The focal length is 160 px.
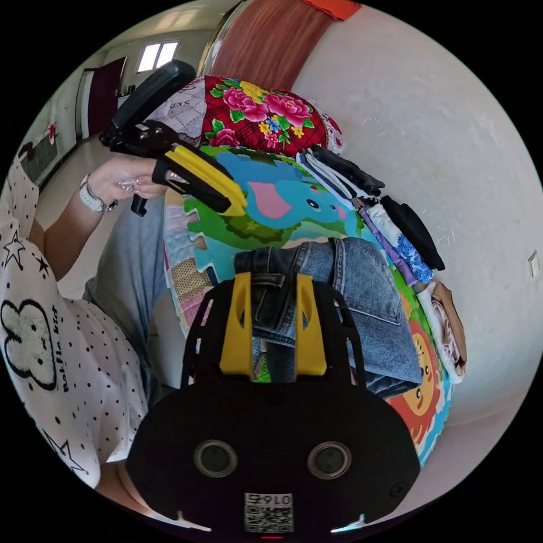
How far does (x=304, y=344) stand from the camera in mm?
68

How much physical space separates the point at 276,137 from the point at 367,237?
1.910 feet

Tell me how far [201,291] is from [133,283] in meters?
0.202

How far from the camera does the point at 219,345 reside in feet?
0.220

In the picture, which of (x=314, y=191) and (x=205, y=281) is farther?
(x=314, y=191)

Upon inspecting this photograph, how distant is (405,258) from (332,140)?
77.2cm

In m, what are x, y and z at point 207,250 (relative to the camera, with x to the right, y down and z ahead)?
(-0.120, -0.045, 0.273)

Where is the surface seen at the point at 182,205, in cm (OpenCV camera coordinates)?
(-21.1, -16.1, 31.1)

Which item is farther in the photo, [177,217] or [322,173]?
[322,173]

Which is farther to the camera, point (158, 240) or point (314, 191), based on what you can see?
point (314, 191)

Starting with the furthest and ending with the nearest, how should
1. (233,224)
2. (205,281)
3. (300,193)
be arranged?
(300,193) → (233,224) → (205,281)

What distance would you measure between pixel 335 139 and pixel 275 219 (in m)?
0.830

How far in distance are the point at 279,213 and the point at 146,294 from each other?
1.303 feet

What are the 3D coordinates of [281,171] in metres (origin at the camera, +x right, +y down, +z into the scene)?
(0.032, -0.404, 0.537)

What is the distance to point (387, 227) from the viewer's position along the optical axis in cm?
49.7

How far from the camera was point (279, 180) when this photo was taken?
1.598 ft

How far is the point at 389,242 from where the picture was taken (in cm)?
50.9

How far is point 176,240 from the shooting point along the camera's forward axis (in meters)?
0.278

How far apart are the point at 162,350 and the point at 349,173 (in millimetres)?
1146

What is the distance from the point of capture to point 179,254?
0.268 meters

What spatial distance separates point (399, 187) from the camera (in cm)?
63.2

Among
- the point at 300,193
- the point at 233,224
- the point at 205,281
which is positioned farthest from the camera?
the point at 300,193

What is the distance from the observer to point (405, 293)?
0.452m
